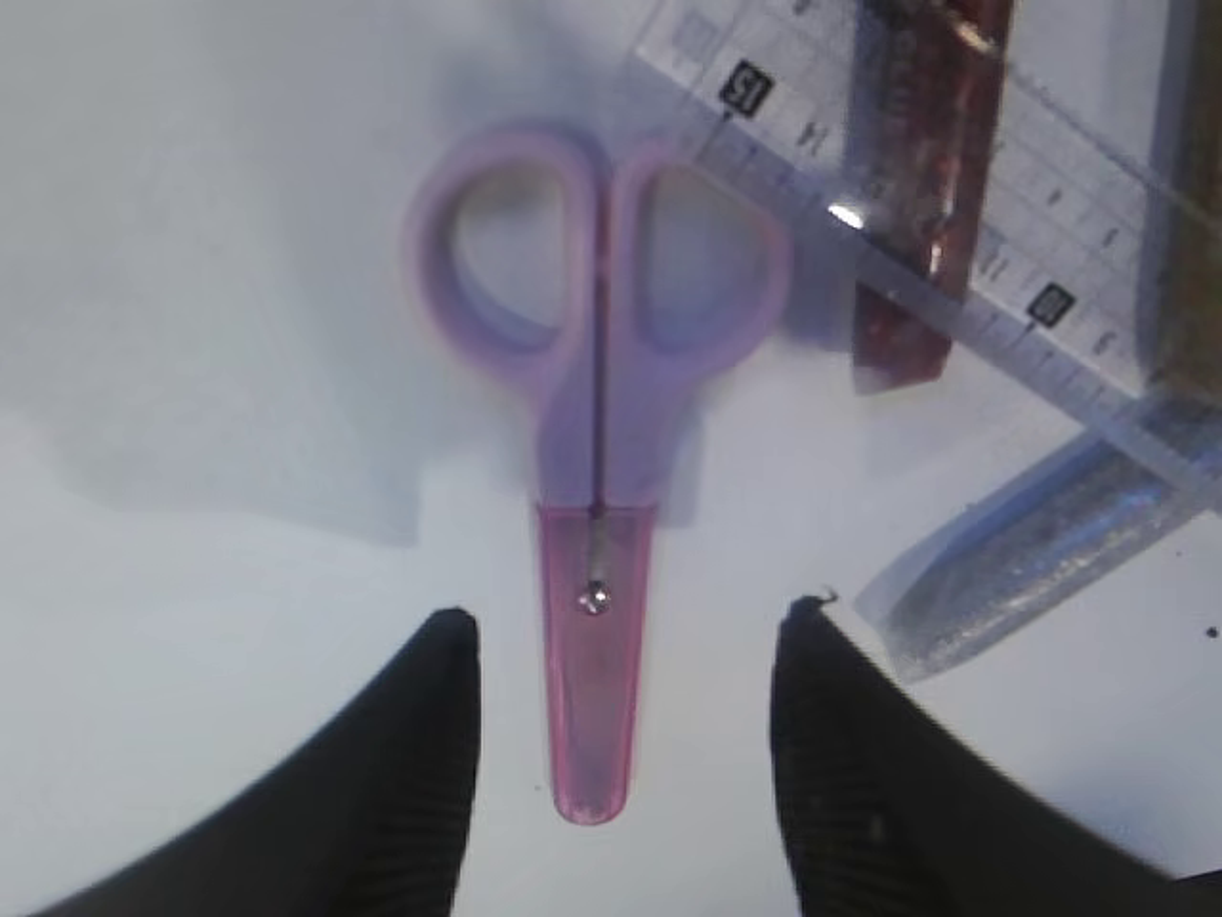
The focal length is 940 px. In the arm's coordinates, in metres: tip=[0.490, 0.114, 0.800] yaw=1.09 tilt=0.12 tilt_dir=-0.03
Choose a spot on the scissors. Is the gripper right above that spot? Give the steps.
Scissors: pixel (594, 478)
Where the gripper would land: (618, 544)
Offset right in the image: about -0.004 m
Offset up in the image: about 0.012 m
Image right, in the arm's axes = (cos(yaw), sin(yaw)) = (cos(1.09), sin(1.09)) = (0.462, 0.887)
Image up, in the arm's axes = (-sin(yaw), cos(yaw)) = (-0.887, 0.462)
Move = offset right * image right + offset up * image up = -0.004 * (0.462, 0.887) + 0.012 * (-0.887, 0.462) = (-0.012, 0.002) m
New position = tip + move = (0.490, 0.114) + (-0.012, 0.002) = (0.478, 0.116) m
Length of the move = sqrt((-0.012)^2 + 0.002^2) = 0.012 m
Lined up (within 0.02 m)? 0.012 < 0.02, so yes
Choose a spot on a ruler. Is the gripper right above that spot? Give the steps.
Ruler: pixel (915, 213)
Where the gripper would land: (618, 544)
Offset right in the image: about 0.036 m
Offset up in the image: about 0.054 m
Image right, in the arm's axes = (cos(yaw), sin(yaw)) = (cos(1.09), sin(1.09)) = (0.462, 0.887)
Image up, in the arm's axes = (-sin(yaw), cos(yaw)) = (-0.887, 0.462)
Move = offset right * image right + offset up * image up = 0.036 * (0.462, 0.887) + 0.054 * (-0.887, 0.462) = (-0.031, 0.057) m
New position = tip + move = (0.490, 0.114) + (-0.031, 0.057) = (0.459, 0.171) m
Length of the move = sqrt((-0.031)^2 + 0.057^2) = 0.065 m
Lined up (within 0.02 m)? 0.065 >= 0.02, so no
